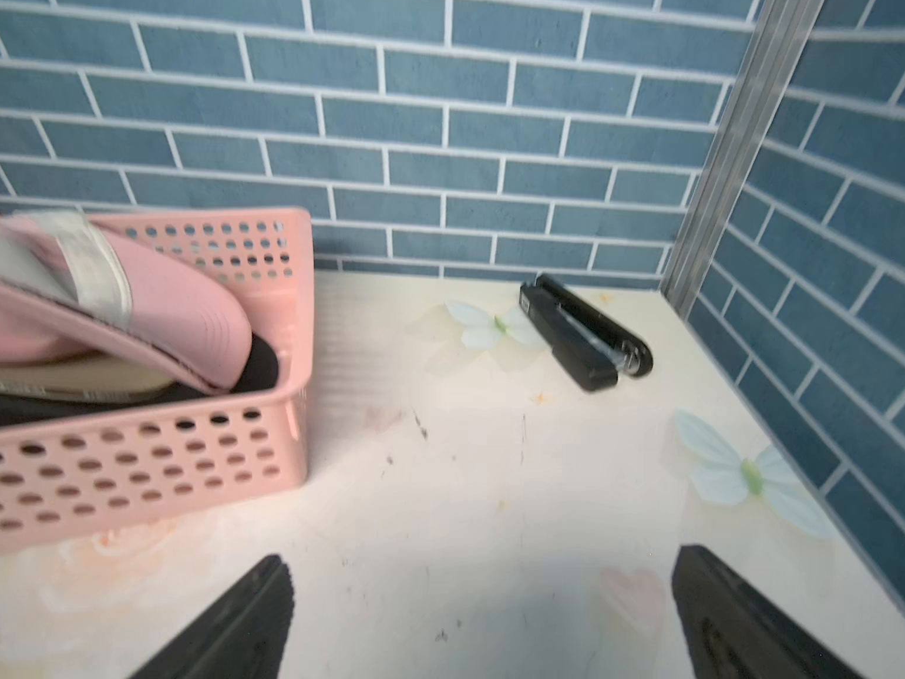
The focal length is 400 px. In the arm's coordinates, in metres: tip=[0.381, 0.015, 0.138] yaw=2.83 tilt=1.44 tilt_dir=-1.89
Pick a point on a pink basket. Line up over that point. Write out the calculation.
Pink basket: at (7, 489)
Spot straight below the gripper: below the picture
Offset right in the picture ≈ -0.217 m
Offset up in the picture ≈ 0.067 m
Picture right, in the arm's axes = (cos(yaw), sin(yaw)) = (cos(2.83), sin(2.83)) = (-0.952, 0.307)
Picture up, in the arm's axes = (-sin(yaw), cos(yaw)) = (-0.307, -0.952)
Move = offset right × picture right + offset up × picture up = -0.217 × (-0.952, 0.307) + 0.067 × (-0.307, -0.952) = (0.186, -0.130) m
Goal = tip + move = (0.381, 0.015) + (0.186, -0.130) = (0.567, -0.115) m
Length of the move = √(0.186² + (-0.130)²) = 0.227 m
Lined up already (within 0.02 m)? 0.227 ≥ 0.02, so no
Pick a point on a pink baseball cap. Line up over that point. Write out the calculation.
Pink baseball cap: at (137, 308)
Spot straight below the gripper: below the picture
Offset right in the picture ≈ -0.242 m
Offset up in the picture ≈ 0.198 m
Picture right, in the arm's axes = (cos(yaw), sin(yaw)) = (cos(2.83), sin(2.83)) = (-0.952, 0.307)
Picture up, in the arm's axes = (-sin(yaw), cos(yaw)) = (-0.307, -0.952)
Move = offset right × picture right + offset up × picture up = -0.242 × (-0.952, 0.307) + 0.198 × (-0.307, -0.952) = (0.170, -0.263) m
Goal = tip + move = (0.381, 0.015) + (0.170, -0.263) = (0.551, -0.248) m
Length of the move = √(0.170² + (-0.263)²) = 0.313 m
Lined up already (within 0.02 m)? 0.313 ≥ 0.02, so no
